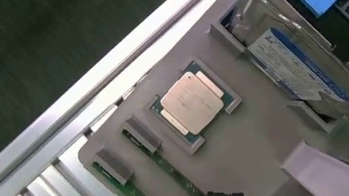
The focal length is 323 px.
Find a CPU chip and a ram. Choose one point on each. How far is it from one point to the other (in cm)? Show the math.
CPU chip: at (191, 103), depth ≈ 26.9 cm
Ram: at (136, 195), depth ≈ 27.3 cm
Gap across the image ≈ 9.1 cm
Depth gap = 27.3 - 26.9 = 0.4 cm
Total distance = √(gap across the image² + depth gap²) = √(9.1² + 0.4²) = 9.1 cm
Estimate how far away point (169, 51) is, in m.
0.283
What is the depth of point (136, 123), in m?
0.277
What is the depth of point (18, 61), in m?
1.111
